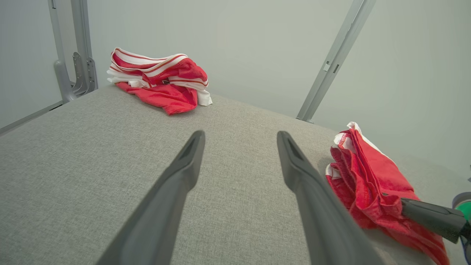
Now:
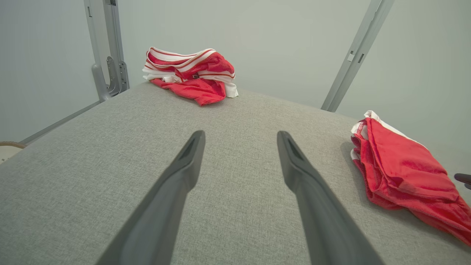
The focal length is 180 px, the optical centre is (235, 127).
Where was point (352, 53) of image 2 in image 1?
[328, 63]
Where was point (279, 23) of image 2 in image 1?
[258, 29]
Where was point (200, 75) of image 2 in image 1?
[170, 80]
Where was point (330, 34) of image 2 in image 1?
[308, 44]
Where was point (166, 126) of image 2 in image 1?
[126, 138]
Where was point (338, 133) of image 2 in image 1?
[311, 146]
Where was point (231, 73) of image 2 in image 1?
[203, 81]
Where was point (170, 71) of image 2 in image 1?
[137, 75]
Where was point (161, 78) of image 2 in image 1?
[127, 82]
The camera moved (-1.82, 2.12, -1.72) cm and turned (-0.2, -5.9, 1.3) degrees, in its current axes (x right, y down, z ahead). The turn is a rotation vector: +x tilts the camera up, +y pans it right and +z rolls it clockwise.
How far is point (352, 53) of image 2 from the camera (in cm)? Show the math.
Same point in image 1: (328, 63)
Lens distortion: small
With the camera's turn undone = (328, 63) rotated by (0.2, 5.9, -1.3) degrees = (351, 56)
Shift in y = 56 - 53 = 3 px, too small to triangulate
Estimated depth ≈ 64.0 cm
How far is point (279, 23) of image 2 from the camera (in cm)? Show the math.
Same point in image 1: (258, 29)
Lens distortion: small
With the camera's turn undone = (258, 29) rotated by (0.2, 5.9, -1.3) degrees = (275, 26)
Shift in x = 275 - 279 = -4 px, too small to triangulate
Estimated depth ≈ 61.9 cm
